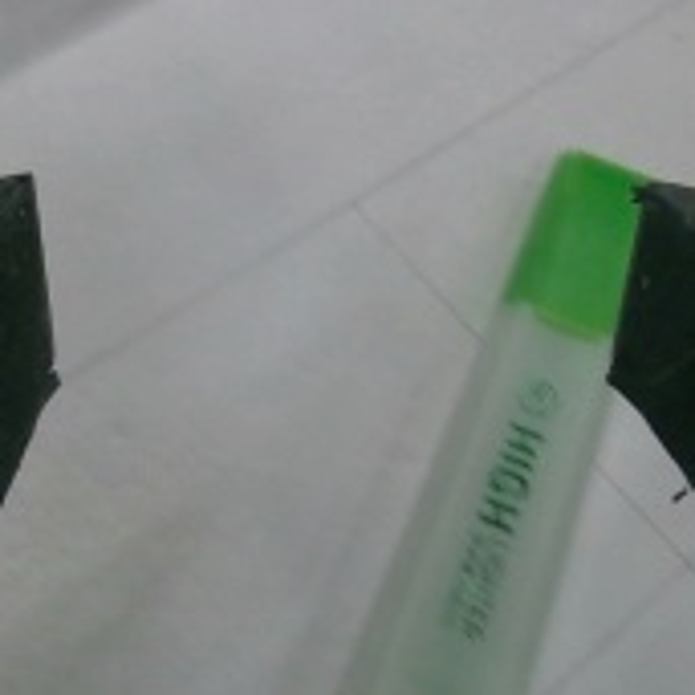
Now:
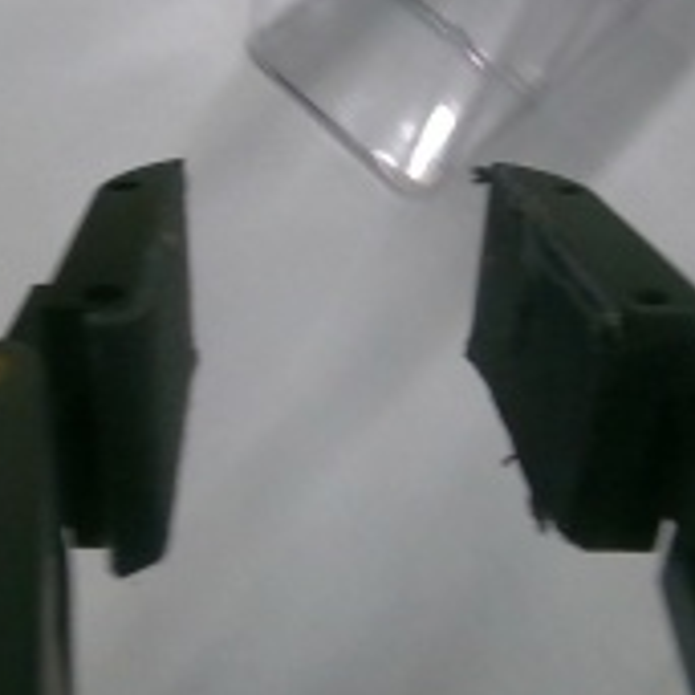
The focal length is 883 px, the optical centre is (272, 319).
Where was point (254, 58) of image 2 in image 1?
out of view
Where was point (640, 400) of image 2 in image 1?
on the gripper
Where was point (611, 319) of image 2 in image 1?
on the gripper
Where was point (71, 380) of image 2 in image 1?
on the gripper
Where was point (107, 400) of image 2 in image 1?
on the gripper
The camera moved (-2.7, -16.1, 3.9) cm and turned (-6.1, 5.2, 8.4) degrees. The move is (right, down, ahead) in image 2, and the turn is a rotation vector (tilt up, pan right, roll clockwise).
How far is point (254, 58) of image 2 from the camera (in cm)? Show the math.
Match in image 1: out of view, so can't triangulate
Depth ≈ 21.2 cm
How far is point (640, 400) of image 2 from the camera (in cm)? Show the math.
Match in image 1: it moves with the camera, so can't triangulate
Depth ≈ 8.3 cm
